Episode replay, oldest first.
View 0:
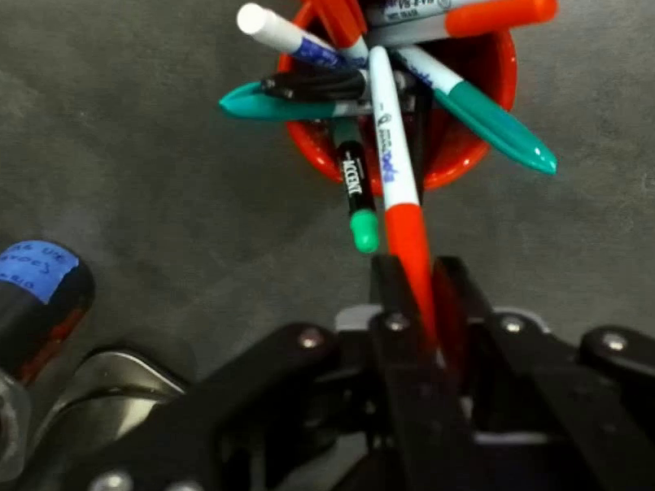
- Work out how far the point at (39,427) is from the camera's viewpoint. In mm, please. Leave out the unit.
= 423
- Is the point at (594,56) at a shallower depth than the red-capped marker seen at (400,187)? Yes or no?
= no
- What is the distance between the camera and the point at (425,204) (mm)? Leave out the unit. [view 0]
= 335
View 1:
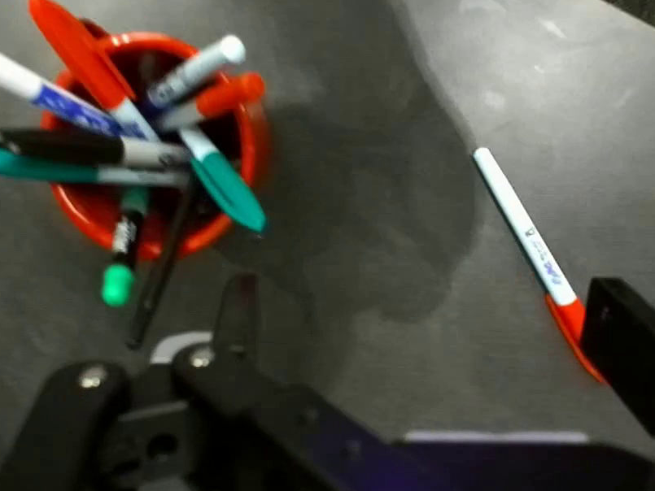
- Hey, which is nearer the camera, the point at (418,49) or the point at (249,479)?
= point at (249,479)
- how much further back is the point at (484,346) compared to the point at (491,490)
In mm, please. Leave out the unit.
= 249
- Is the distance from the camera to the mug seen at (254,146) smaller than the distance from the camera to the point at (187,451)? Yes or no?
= no
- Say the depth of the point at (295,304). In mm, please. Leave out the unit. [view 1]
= 335
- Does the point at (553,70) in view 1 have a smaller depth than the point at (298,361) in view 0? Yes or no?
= no
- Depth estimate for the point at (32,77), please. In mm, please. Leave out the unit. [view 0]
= 323
